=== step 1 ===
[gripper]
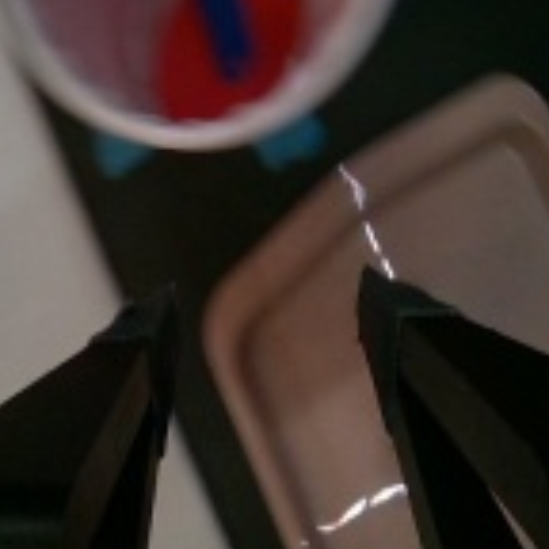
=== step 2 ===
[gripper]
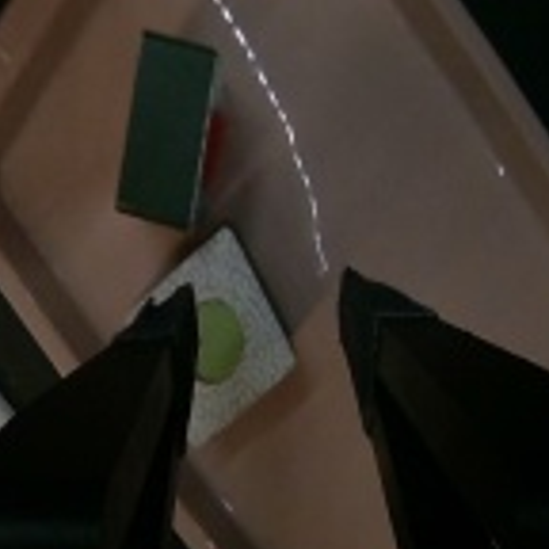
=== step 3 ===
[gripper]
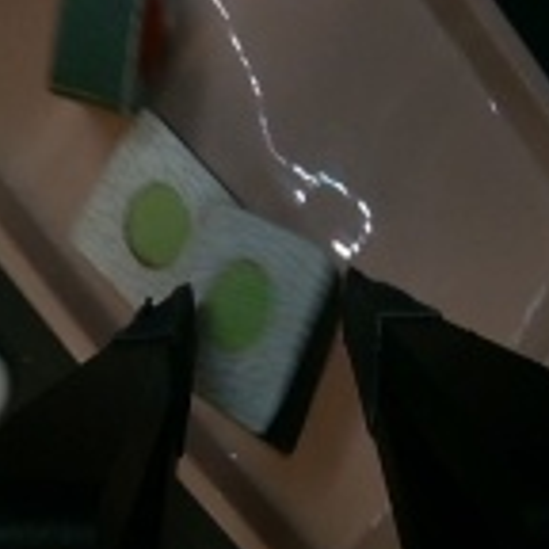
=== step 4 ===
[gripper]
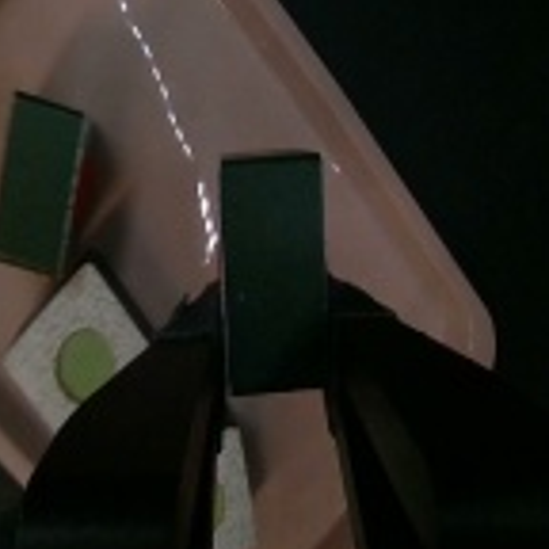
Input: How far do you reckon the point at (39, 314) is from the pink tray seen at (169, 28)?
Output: ~8.3 centimeters.
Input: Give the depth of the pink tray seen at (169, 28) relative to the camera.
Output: ~19.8 centimeters.
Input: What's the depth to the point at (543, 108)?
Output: ~24.1 centimeters.
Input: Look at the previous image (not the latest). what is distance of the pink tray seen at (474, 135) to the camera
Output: ~18.7 centimeters.
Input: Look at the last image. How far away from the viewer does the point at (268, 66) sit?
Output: ~20.8 centimeters.
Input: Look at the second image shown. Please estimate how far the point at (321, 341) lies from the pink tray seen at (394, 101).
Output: ~6.0 centimeters.
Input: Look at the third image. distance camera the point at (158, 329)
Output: ~11.7 centimeters.
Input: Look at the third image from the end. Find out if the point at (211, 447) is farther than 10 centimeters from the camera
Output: Yep.
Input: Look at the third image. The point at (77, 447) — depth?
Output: ~8.1 centimeters.
